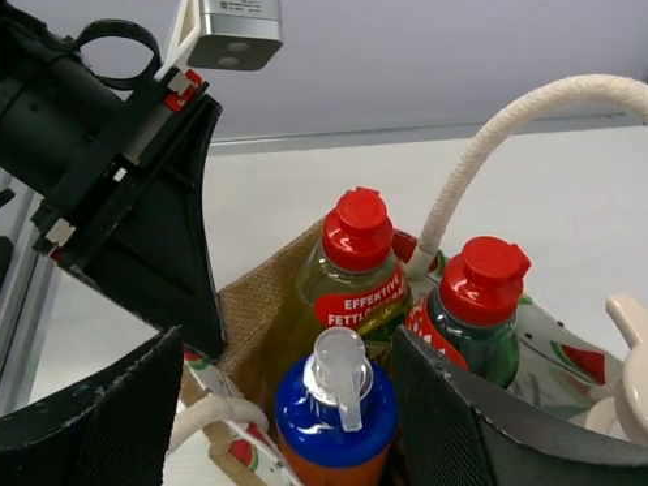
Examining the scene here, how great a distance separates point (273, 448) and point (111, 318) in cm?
25.8

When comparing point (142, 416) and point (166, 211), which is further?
point (166, 211)

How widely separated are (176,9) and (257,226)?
0.249 metres

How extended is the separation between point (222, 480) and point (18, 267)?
272 mm

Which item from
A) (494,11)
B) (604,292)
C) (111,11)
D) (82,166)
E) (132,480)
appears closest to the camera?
(132,480)

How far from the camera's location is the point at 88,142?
20.8cm

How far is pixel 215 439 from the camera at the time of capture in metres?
0.326

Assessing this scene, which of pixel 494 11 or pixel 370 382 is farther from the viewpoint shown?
pixel 494 11

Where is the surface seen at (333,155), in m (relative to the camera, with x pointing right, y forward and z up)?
(0.009, 0.555, 0.093)

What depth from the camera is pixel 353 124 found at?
65.9 cm

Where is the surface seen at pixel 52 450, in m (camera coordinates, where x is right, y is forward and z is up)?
(-0.037, 0.067, -0.029)

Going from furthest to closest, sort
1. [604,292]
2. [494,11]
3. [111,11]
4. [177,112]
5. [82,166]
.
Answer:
[494,11] > [111,11] > [604,292] > [177,112] > [82,166]

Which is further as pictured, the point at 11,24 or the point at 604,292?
the point at 604,292

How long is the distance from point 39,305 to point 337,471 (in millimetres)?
327

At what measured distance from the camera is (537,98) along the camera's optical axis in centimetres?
20.1

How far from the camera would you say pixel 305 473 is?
225 millimetres

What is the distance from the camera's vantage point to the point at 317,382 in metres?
0.199

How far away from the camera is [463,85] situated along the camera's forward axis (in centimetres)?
63.8

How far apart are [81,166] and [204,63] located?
8.3 cm

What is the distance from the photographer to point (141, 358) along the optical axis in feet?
0.368

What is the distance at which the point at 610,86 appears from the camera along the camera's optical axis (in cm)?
18.6

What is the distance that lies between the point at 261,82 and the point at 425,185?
0.231m

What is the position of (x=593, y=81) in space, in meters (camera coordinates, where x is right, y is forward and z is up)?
(0.096, 0.189, 0.057)
